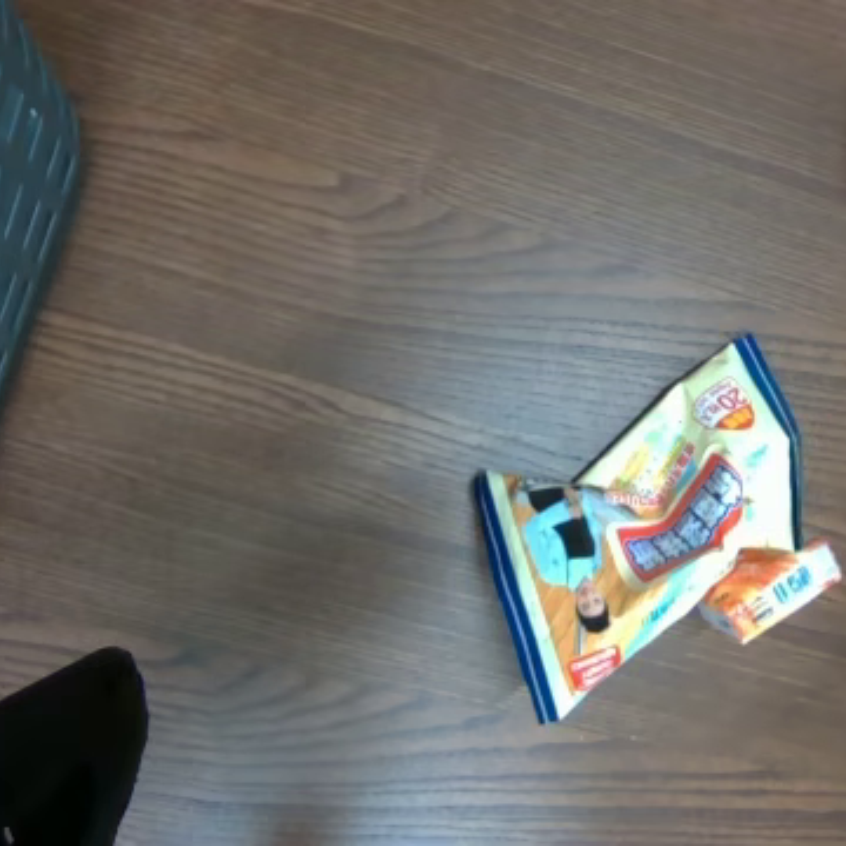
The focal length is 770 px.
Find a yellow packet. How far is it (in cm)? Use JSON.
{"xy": [616, 544], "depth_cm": 42.0}
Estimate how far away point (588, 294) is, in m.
0.471
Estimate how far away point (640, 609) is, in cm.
39.3
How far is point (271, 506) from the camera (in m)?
0.435
